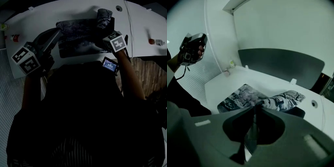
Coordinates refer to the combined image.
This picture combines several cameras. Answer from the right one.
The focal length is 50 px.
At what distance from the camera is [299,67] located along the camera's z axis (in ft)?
0.739

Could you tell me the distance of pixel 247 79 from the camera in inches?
20.13

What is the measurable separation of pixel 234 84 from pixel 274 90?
0.385 metres

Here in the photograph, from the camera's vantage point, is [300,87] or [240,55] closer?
[300,87]

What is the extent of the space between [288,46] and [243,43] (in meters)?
0.567

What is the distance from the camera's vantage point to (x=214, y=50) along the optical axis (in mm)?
596

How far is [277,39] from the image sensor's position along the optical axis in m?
0.313

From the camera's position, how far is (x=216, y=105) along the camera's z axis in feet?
1.165

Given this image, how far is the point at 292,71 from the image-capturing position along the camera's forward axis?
276 mm

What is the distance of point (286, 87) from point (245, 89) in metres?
0.332

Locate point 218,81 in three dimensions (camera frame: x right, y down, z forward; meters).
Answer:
(-0.429, -0.023, 0.618)

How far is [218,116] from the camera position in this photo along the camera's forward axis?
0.206ft

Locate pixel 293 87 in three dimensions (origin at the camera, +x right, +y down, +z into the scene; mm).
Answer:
(335, 33, 299)

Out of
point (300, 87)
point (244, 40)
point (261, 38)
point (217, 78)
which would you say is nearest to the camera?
point (300, 87)

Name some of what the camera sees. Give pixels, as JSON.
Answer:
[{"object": "mat", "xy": [240, 98]}]

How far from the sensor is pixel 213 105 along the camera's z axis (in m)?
0.358

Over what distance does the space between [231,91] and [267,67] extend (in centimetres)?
39.6

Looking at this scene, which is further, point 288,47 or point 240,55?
point 240,55
